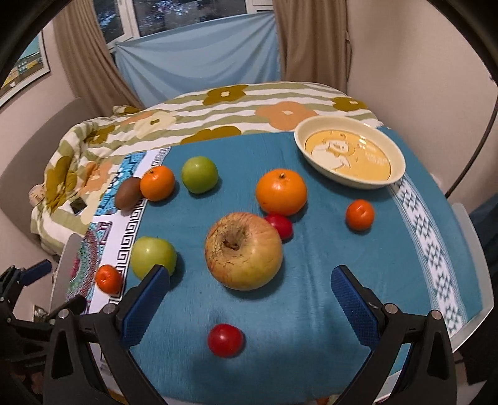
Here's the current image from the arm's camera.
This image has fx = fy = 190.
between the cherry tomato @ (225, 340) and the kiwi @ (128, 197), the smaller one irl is the cherry tomato.
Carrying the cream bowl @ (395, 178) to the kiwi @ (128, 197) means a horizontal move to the left in the frame.
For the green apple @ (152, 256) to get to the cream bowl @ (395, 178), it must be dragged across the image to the right.
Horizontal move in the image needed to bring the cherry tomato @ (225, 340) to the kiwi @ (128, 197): left.
